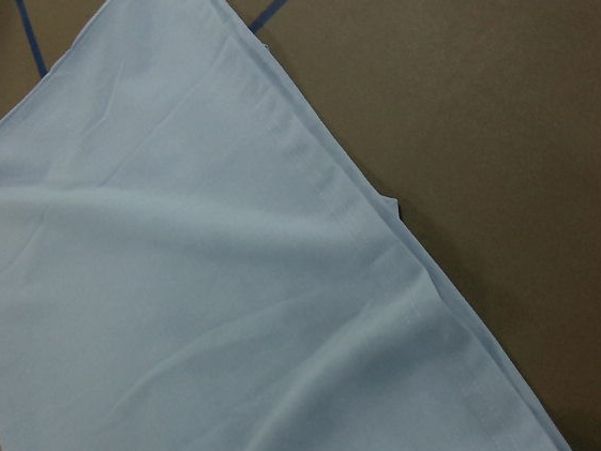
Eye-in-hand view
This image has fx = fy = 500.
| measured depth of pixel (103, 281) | 380 mm |
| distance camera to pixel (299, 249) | 296 mm |
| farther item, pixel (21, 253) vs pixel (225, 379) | Pixel (21, 253) |
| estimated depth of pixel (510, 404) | 219 mm |
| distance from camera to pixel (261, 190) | 323 mm |
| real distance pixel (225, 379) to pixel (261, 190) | 120 mm |
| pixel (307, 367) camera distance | 274 mm |
